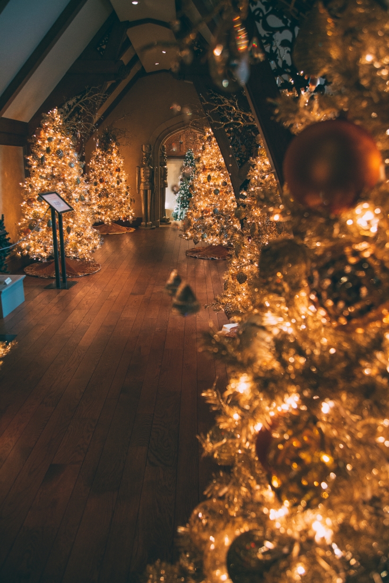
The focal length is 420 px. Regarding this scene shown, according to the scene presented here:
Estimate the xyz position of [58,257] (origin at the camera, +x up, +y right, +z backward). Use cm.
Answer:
(46, -183, -563)

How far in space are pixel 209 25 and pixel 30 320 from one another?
348 centimetres

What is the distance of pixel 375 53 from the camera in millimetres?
876

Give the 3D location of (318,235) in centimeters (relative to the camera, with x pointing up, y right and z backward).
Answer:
(13, 29, -100)

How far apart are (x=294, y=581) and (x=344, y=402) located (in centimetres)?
43

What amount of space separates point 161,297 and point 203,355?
1.75 metres

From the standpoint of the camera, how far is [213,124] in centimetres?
536

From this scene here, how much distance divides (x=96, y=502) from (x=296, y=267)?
1684mm

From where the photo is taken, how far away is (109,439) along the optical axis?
253 centimetres

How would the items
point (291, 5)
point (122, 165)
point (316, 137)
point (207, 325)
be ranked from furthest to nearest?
1. point (122, 165)
2. point (207, 325)
3. point (291, 5)
4. point (316, 137)

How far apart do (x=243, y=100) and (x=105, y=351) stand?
11.1ft

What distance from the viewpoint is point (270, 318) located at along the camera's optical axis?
1127mm

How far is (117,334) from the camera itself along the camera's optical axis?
4.09 meters

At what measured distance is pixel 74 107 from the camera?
23.1ft

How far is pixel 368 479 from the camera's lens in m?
0.91

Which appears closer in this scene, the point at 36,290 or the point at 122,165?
the point at 36,290

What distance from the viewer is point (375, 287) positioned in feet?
2.86

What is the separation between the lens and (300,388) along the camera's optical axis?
39.2 inches

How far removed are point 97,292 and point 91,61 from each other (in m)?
3.51

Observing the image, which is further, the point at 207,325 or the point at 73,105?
the point at 73,105

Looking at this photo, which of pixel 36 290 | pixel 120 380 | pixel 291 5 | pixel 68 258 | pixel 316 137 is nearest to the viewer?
pixel 316 137

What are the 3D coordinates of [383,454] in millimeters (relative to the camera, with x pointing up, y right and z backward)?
(-361, 418, -932)

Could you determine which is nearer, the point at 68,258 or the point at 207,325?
the point at 207,325
